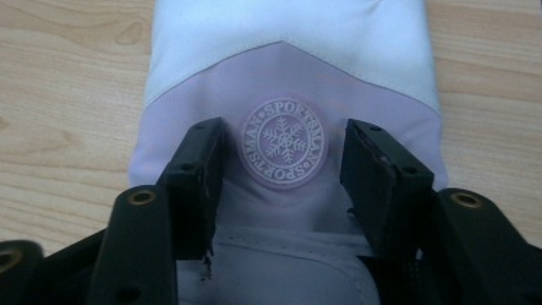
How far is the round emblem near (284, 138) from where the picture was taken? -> About 91 mm from the camera.
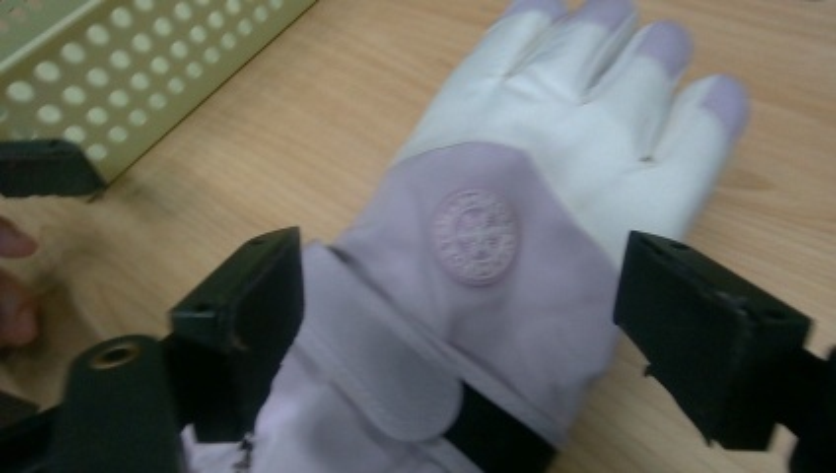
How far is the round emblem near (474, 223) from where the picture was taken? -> About 130 mm from the camera.
